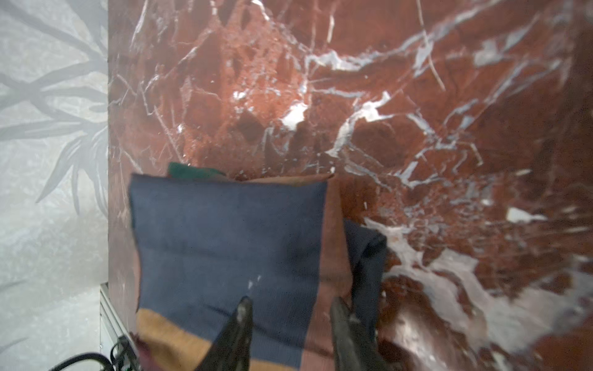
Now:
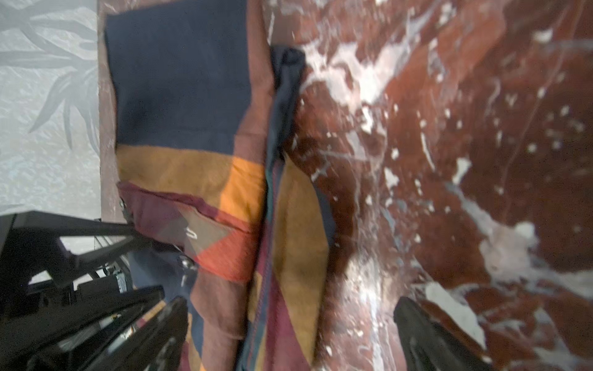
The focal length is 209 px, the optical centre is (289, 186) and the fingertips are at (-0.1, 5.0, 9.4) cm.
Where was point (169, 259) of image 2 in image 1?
out of view
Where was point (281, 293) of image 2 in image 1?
out of view
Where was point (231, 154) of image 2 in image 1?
[296, 367]
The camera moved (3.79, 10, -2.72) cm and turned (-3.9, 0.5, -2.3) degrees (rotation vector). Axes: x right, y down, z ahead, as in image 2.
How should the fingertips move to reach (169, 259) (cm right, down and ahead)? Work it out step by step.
Match in image 1: out of view, so can't triangulate
Depth ≈ 17.1 cm
Right of the camera ≈ -9.8 cm
Down from the camera ≈ 5.5 cm
Offset = (right, down, depth) - fingertips = (-9.8, 5.5, 17.1) - (-0.1, 5.0, 9.4) = (-9.7, 0.5, 7.7) cm
If I closed now, would that point be between the fingertips? no
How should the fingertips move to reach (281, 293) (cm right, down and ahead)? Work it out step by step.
Match in image 1: out of view, so can't triangulate
Depth ≈ 12.0 cm
Right of the camera ≈ -0.4 cm
Down from the camera ≈ 5.7 cm
Offset = (right, down, depth) - fingertips = (-0.4, 5.7, 12.0) - (-0.1, 5.0, 9.4) = (-0.3, 0.7, 2.6) cm
If I closed now, would that point be between the fingertips? no
